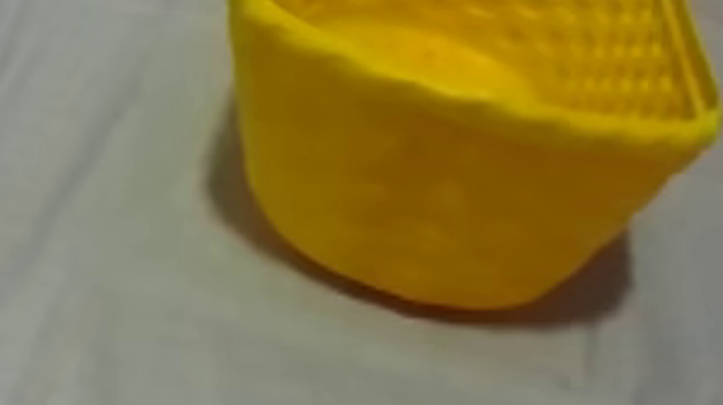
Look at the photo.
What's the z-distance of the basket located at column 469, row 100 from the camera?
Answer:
282 mm
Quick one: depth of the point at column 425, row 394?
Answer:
332 mm
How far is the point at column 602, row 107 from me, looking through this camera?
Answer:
424 mm
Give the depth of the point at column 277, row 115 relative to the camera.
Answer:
315 mm
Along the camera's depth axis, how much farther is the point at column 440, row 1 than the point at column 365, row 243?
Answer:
151 mm
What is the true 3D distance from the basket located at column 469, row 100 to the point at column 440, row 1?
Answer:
222 mm
